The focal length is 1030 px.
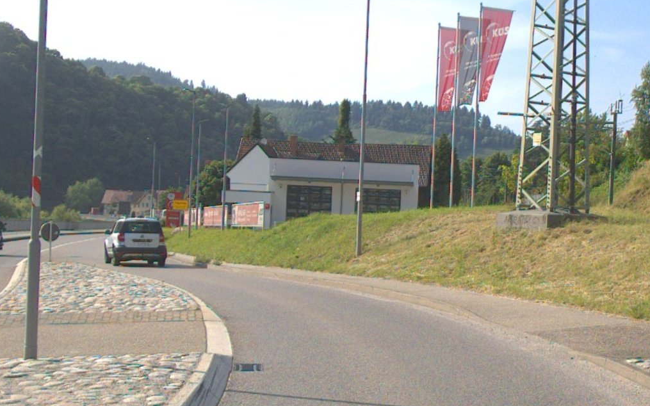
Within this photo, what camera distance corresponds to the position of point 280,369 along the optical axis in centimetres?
1027

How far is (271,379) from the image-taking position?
9573 mm

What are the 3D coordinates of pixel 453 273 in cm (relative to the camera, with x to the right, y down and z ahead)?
(295, 154, 2361)

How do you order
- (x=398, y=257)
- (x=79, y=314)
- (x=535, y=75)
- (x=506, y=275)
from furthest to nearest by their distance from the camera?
(x=398, y=257), (x=535, y=75), (x=506, y=275), (x=79, y=314)

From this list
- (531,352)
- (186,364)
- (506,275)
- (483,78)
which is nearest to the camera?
(186,364)

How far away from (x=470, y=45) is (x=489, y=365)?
2885 cm

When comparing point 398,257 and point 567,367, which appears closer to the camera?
point 567,367

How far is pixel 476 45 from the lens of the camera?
126 feet

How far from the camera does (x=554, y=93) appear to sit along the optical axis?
80.6ft

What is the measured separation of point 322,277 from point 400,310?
8912 millimetres

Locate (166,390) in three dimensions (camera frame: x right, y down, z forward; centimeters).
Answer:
(-121, 137, 812)

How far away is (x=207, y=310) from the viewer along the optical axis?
53.3 feet

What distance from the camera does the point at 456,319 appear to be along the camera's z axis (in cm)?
1572

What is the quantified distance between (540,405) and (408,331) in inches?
225

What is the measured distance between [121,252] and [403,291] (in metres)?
17.1

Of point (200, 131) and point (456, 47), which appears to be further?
point (200, 131)

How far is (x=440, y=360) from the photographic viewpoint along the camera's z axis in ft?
36.2

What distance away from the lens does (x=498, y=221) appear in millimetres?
25484

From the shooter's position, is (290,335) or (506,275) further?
(506,275)

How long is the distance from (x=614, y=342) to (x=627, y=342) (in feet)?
0.65

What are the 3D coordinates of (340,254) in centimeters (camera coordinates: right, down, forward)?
(47, 147, 3081)

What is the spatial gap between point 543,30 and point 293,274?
8992mm

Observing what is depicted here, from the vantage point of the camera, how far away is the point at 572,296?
57.8ft
